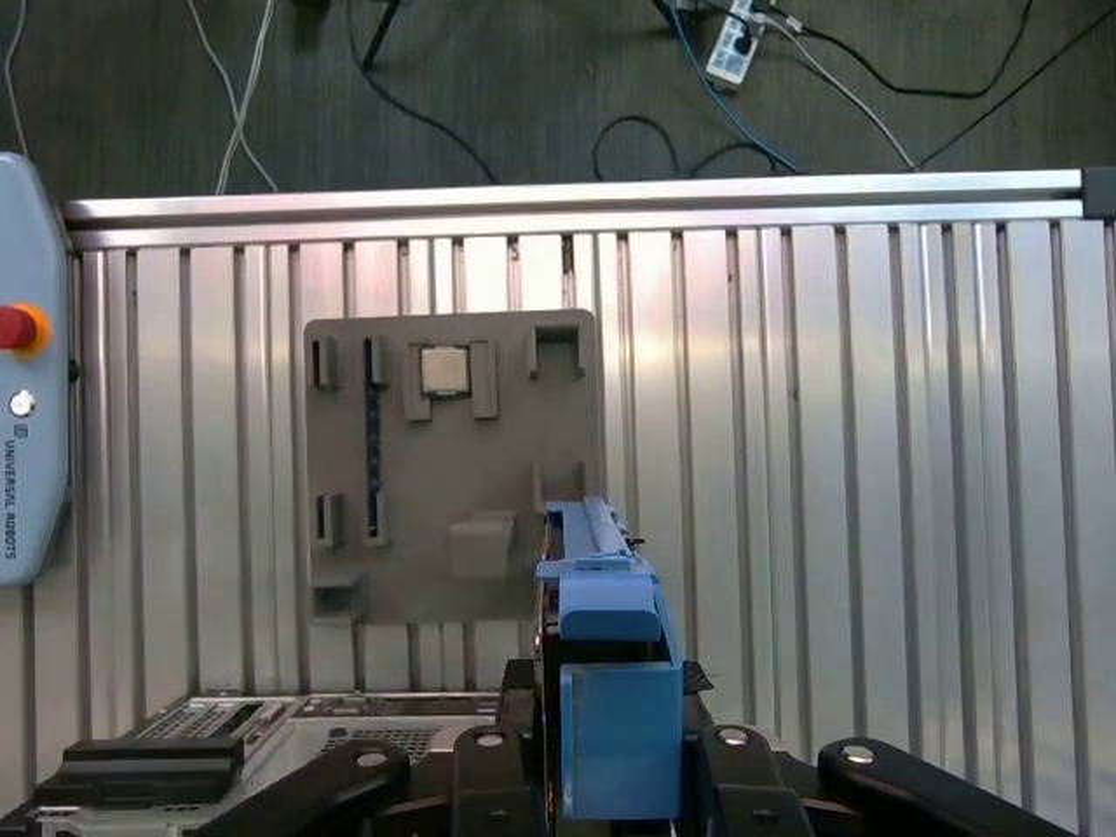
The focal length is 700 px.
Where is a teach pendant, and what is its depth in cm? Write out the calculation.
Location: (27, 438)
Opposite edges: (35, 171), (35, 578)
Size in pixels = 578 - 171 = 407 px
Actual size ≈ 28.0 cm
Depth = focal length · actual size / size in pixels = 700 · 28.0 / 407 = 48.2 cm
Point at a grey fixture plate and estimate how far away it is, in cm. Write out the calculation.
Location: (455, 461)
Opposite edges: (449, 316), (458, 619)
Size in pixels = √((458 - 449)² + (619 - 316)²) = 303 px
Actual size ≈ 21.5 cm
Depth = focal length · actual size / size in pixels = 700 · 21.5 / 303 = 49.7 cm
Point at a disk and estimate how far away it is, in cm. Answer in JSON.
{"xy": [602, 602], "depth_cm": 12.8}
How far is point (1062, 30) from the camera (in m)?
1.375
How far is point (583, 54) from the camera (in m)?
1.353
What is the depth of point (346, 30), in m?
1.354
